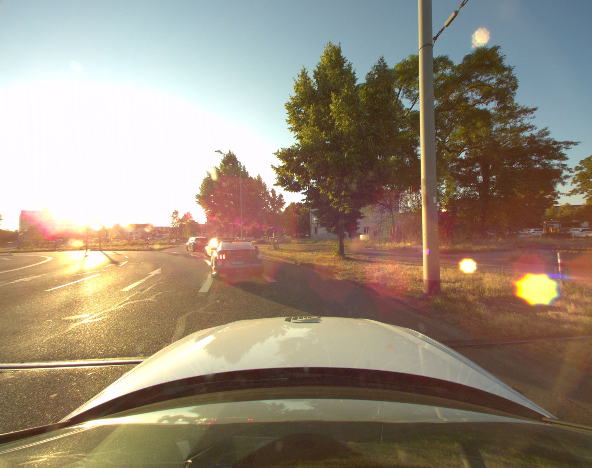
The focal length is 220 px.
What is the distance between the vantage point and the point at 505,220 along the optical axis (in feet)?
63.0

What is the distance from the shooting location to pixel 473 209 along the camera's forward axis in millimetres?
21537

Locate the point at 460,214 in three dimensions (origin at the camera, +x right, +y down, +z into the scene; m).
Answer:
(19.53, -2.25, 26.97)

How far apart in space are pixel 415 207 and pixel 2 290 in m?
30.9

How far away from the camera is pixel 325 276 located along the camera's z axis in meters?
7.66

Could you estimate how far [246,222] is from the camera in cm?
2756

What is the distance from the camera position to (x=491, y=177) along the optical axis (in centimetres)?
2031

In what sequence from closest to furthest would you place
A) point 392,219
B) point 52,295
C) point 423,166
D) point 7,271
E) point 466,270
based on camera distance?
point 423,166, point 52,295, point 466,270, point 7,271, point 392,219

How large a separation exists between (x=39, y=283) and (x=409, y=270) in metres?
11.9

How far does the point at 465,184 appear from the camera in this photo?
19.7 m

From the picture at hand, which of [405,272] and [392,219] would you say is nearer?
[405,272]

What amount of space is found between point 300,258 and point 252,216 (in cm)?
1598

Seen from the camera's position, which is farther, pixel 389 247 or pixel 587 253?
pixel 389 247

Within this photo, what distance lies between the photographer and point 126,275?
826cm

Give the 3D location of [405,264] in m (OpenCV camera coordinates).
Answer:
(4.44, 1.31, 9.35)

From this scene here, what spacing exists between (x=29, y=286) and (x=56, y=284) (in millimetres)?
529

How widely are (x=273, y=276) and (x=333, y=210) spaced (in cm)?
1801

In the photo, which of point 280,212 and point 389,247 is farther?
point 280,212

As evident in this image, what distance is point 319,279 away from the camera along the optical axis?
23.3 feet

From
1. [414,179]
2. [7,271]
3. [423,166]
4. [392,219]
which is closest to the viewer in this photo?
[423,166]

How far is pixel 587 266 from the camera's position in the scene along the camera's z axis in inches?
321

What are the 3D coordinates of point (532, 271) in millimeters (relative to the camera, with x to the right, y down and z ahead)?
(7944, 1309, 7556)

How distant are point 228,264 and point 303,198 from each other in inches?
319
